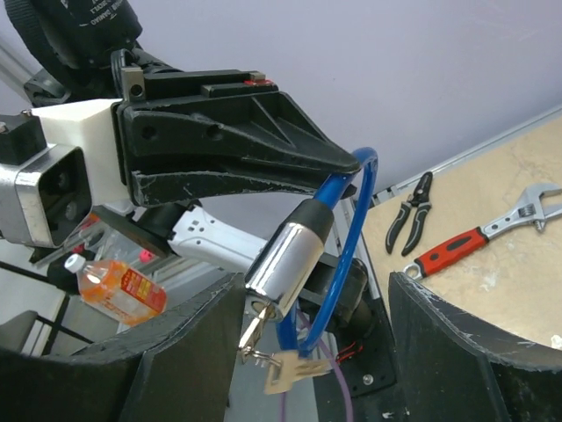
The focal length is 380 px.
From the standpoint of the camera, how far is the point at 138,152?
0.204m

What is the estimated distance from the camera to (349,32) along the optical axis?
22.48 inches

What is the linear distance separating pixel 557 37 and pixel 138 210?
714mm

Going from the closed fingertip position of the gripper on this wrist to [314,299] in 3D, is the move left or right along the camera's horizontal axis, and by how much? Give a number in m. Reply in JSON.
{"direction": "right", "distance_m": 0.027}

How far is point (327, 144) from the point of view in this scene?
0.226 metres

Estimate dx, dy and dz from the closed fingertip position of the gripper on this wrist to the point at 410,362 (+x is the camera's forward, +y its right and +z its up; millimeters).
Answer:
(-44, 23, -15)

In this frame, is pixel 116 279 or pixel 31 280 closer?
pixel 116 279

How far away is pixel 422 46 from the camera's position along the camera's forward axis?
0.585 metres

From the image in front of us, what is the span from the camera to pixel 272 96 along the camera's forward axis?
24.4 cm

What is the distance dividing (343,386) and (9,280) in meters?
2.771

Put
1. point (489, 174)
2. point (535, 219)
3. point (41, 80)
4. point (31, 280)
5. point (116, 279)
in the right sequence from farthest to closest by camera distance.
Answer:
point (31, 280) → point (116, 279) → point (489, 174) → point (535, 219) → point (41, 80)

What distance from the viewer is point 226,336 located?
11.6 cm

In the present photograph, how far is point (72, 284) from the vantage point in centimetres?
169.2

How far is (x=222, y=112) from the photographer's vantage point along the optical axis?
228mm

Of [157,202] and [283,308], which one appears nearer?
[283,308]

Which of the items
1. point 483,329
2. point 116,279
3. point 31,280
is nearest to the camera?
point 483,329

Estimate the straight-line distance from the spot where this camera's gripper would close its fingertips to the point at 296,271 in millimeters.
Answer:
22

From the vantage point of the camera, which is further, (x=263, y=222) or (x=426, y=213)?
(x=263, y=222)

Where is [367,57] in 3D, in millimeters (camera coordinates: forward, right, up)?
(596, 138, 243)

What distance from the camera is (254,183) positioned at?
22.2 centimetres

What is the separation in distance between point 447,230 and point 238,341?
523 millimetres

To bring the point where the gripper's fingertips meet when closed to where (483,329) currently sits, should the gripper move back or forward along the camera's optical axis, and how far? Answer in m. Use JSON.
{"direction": "back", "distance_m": 0.064}

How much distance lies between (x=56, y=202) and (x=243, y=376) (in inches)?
19.47

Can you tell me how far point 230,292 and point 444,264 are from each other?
0.484 meters

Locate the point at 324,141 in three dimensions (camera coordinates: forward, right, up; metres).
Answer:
(0.228, 0.026, 0.042)

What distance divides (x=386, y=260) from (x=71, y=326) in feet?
8.675

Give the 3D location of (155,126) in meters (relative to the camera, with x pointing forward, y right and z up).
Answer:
(0.200, -0.062, 0.043)
